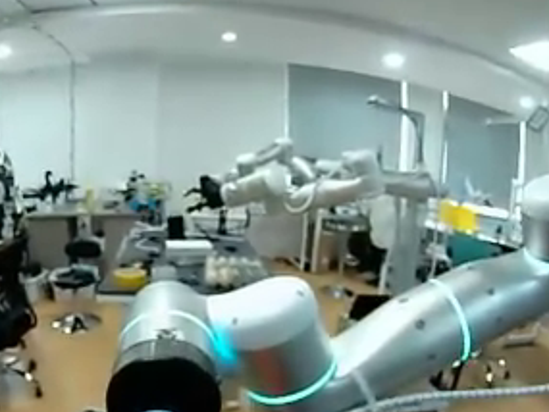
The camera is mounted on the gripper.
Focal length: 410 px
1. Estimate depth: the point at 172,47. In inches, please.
169.3 inches
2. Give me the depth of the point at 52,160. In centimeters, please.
450.6 centimeters
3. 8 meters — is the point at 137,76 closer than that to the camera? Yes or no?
yes
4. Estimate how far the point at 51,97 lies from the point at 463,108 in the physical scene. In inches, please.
218.7 inches
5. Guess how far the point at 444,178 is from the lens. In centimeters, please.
549.8 centimeters
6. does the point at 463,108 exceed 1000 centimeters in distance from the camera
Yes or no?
no
